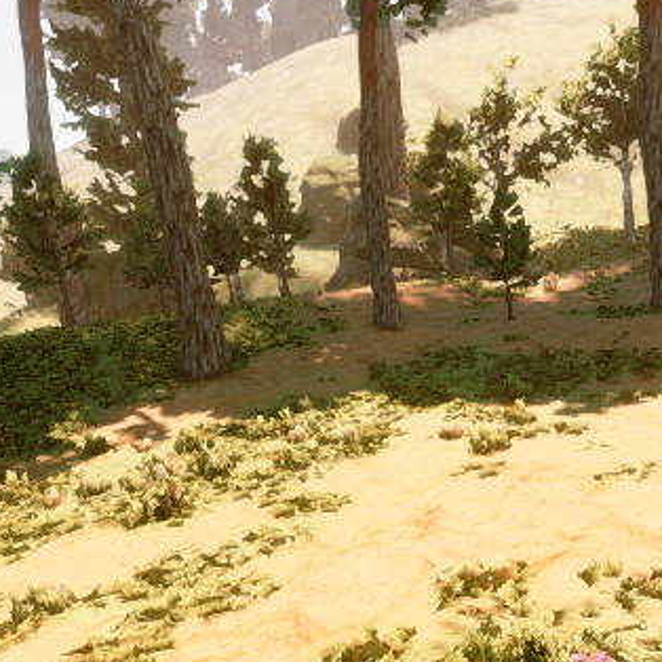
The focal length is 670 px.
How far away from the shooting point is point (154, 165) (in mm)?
16127

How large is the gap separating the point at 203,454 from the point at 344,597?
6.75 meters

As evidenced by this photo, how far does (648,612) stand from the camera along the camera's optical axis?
4.22 meters

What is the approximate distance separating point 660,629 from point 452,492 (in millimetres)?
3882

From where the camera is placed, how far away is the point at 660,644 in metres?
3.80

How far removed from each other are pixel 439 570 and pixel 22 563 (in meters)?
5.84

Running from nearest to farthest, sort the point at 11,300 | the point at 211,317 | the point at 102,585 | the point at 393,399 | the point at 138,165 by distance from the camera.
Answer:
1. the point at 102,585
2. the point at 393,399
3. the point at 211,317
4. the point at 138,165
5. the point at 11,300

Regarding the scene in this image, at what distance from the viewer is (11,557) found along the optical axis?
8.80m

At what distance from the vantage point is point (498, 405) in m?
12.7

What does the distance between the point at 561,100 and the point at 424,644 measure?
31561mm

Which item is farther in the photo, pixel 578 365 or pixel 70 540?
pixel 578 365

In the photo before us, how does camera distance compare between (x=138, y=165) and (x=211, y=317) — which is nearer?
(x=211, y=317)

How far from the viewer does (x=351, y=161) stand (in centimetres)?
4453

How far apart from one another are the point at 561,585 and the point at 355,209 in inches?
1121

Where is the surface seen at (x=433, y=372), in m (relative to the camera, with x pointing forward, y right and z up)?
(15.26, 2.35, -1.01)

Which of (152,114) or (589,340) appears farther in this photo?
(589,340)

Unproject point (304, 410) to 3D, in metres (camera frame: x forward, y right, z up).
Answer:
(13.36, -0.50, -1.64)

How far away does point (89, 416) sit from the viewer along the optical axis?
14.5m

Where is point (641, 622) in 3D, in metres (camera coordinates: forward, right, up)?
(4.06, 2.02, -1.89)

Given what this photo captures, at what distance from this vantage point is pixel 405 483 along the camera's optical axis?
8576 mm

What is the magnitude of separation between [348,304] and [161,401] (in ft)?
26.9

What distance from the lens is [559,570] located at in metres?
5.13

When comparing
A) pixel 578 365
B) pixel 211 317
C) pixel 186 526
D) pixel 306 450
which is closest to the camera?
pixel 186 526
